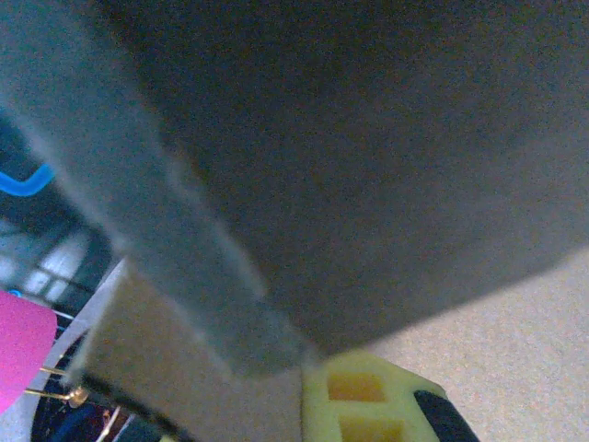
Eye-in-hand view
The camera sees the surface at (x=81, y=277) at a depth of 0.523m.
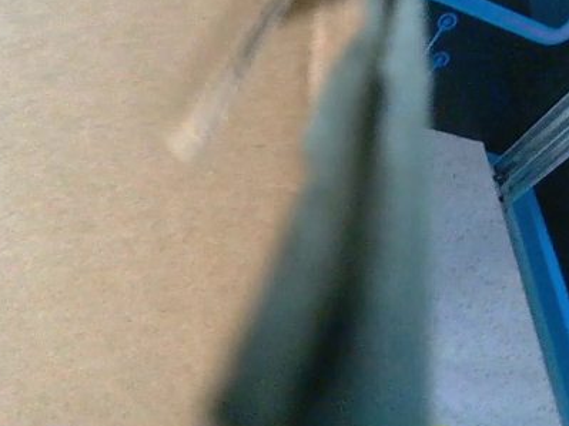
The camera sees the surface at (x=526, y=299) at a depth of 0.516m.
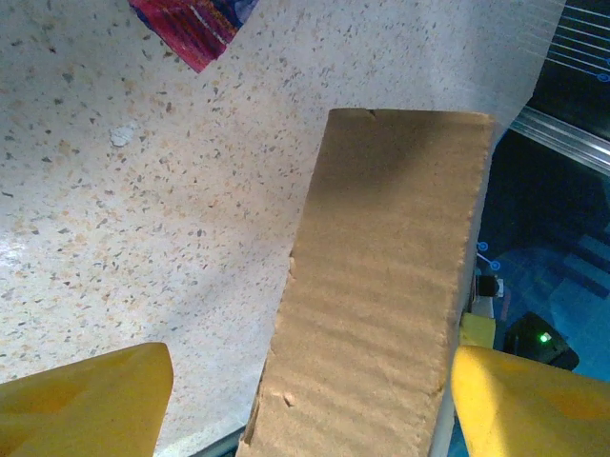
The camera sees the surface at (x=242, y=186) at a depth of 0.196m.
